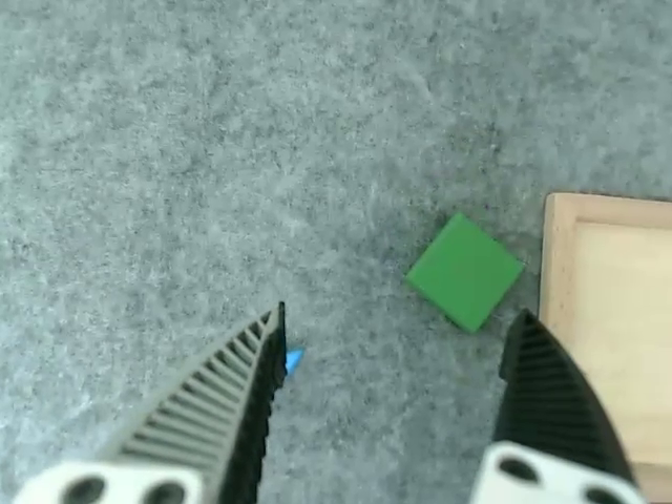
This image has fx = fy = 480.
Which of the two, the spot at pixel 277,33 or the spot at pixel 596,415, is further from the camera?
The spot at pixel 277,33.
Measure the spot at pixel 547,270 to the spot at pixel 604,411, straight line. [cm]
Approximately 10.2 centimetres.
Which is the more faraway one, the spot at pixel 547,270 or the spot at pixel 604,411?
The spot at pixel 547,270.
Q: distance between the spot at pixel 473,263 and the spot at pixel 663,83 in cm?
Approximately 9.9 centimetres.
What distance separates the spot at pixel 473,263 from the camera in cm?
Approximately 17.6 centimetres.
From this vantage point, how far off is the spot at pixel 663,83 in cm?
Approximately 17.9 centimetres.
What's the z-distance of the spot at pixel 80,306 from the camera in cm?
Approximately 17.5 centimetres.
